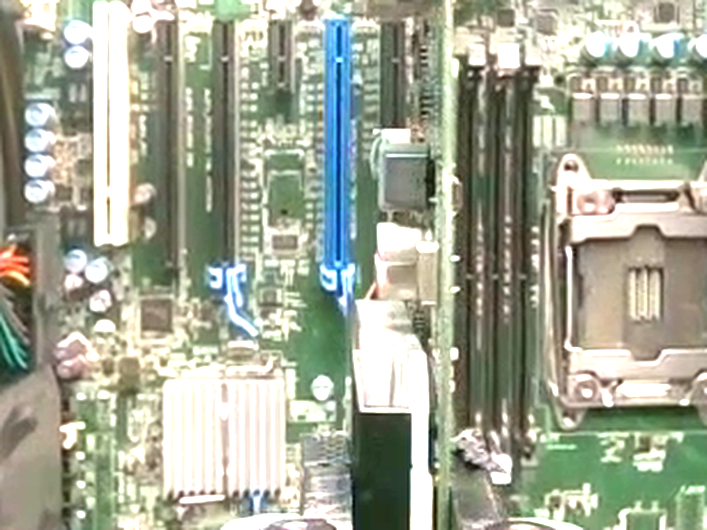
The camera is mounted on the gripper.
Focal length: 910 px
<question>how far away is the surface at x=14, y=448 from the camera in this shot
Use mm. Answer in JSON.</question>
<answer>{"answer_mm": 273}</answer>
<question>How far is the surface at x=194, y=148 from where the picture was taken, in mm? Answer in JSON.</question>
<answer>{"answer_mm": 332}</answer>
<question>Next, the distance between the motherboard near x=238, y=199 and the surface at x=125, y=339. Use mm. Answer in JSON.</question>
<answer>{"answer_mm": 67}</answer>
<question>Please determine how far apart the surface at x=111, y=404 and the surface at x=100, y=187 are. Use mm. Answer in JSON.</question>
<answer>{"answer_mm": 82}</answer>
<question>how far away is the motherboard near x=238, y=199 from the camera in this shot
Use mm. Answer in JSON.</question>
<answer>{"answer_mm": 336}</answer>
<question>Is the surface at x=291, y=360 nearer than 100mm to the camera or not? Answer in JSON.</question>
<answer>{"answer": false}</answer>
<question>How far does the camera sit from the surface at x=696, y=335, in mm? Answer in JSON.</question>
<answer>{"answer_mm": 346}</answer>
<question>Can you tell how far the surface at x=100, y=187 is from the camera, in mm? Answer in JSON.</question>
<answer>{"answer_mm": 321}</answer>
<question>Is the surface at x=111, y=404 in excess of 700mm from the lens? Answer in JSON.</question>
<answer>{"answer": false}</answer>
